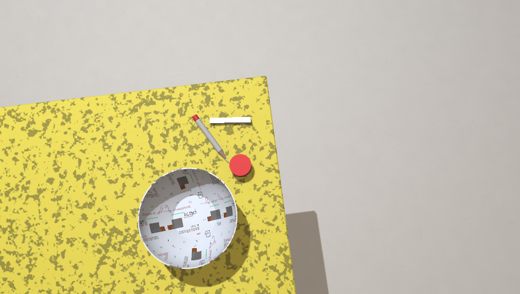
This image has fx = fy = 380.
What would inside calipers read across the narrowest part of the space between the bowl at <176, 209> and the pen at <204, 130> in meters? 0.059
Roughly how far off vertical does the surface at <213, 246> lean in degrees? 36
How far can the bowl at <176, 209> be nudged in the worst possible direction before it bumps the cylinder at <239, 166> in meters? 0.038
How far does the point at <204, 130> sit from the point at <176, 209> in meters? 0.153
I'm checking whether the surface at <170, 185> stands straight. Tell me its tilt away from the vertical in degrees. 31
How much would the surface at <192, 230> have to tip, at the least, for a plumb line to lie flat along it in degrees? 90
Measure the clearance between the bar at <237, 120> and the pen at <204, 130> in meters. 0.011
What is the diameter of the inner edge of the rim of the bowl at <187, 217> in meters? 0.159
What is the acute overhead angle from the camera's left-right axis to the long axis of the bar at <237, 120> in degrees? 1
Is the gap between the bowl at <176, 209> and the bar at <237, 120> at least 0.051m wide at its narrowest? Yep
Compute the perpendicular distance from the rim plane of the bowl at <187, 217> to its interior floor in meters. 0.071
